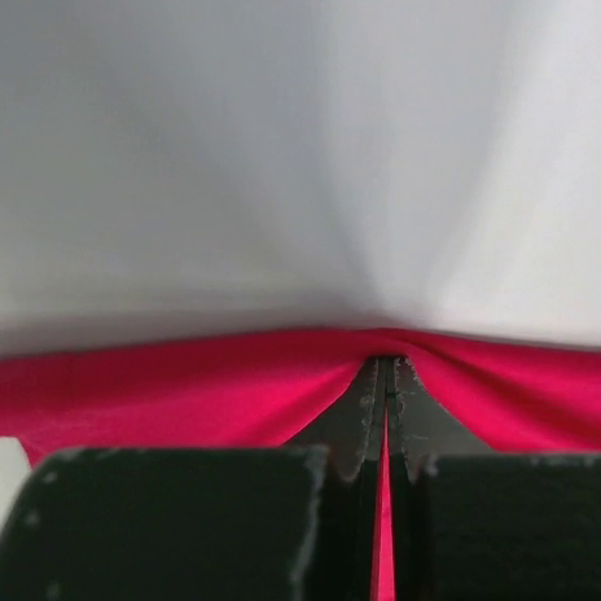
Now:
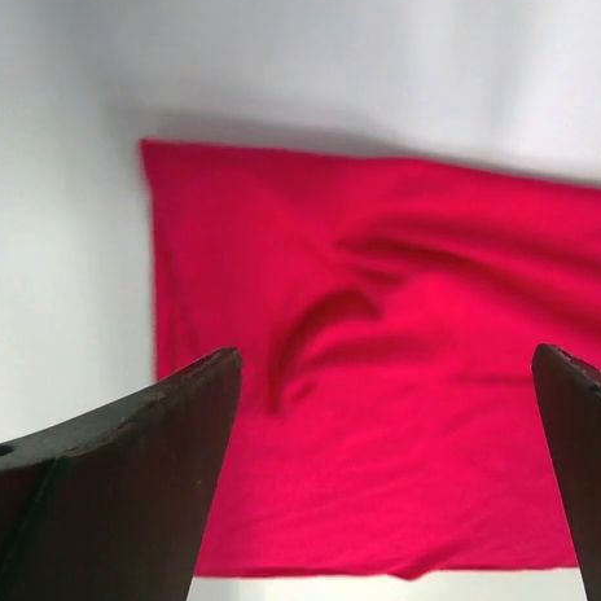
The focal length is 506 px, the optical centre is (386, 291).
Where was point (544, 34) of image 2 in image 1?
[506, 151]
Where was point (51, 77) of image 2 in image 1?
out of view
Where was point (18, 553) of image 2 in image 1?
on the gripper
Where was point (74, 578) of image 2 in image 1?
on the gripper
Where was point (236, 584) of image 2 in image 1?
out of view
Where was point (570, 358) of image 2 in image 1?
on the gripper
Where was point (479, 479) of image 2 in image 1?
hidden
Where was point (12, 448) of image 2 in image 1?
on the gripper
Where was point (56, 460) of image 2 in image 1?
on the gripper
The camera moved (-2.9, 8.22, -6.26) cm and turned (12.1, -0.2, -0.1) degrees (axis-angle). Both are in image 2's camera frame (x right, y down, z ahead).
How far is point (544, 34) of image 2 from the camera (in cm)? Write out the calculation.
Same point in image 1: (506, 151)
Lens distortion: small
Without the rotation = (506, 151) rotated by (-12.1, 0.2, 0.1) degrees = (504, 261)
Shift in y = 261 - 34 = 227 px
Pixels from centre = 261 - 291 = -30 px
Depth = (focal length × move down - pixels from centre × move ahead) / shift = (506 × 8.22 - (-30) × (-6.26)) / 227 = (4159.32 - 187.8) / 227 = 3971.52 / 227 = 17.5 cm
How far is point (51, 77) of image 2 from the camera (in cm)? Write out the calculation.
Same point in image 1: out of view, so can't triangulate
Estimated depth ≈ 16.3 cm
